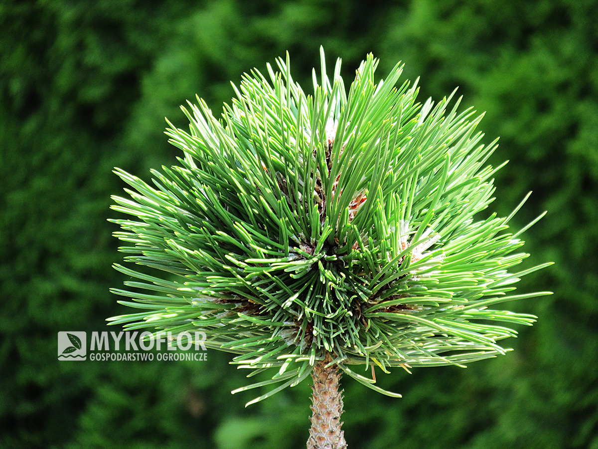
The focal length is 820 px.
* **the pine tree crown located at column 324, row 231 camera distance (inches):** 14.3
* **point column 228, row 190 distance from lens (inches):** 15.1
* **depth reading for point column 358, row 297 (inches):** 14.9
* **estimated depth of point column 285, row 118 (inches):** 15.1
* **camera depth of point column 365, row 273 (inches):** 14.8
* **direct distance point column 285, row 118–the pine tree crown located at column 324, row 231 (inches):** 2.3
* **true distance point column 228, row 190 to point column 365, row 273 (inches):** 2.9
